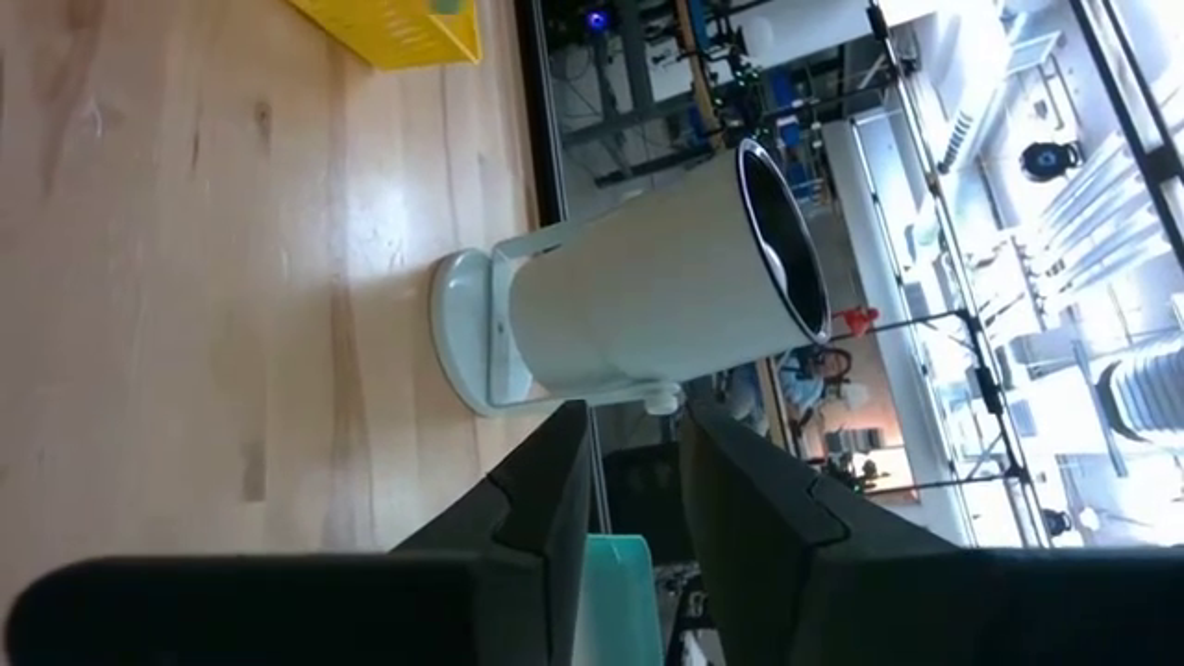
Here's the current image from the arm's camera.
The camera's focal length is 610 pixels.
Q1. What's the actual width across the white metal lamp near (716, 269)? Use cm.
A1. About 10.8 cm.

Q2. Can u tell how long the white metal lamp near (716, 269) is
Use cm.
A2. About 21.8 cm.

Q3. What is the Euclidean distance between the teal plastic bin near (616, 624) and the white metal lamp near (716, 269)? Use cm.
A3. About 23.6 cm.

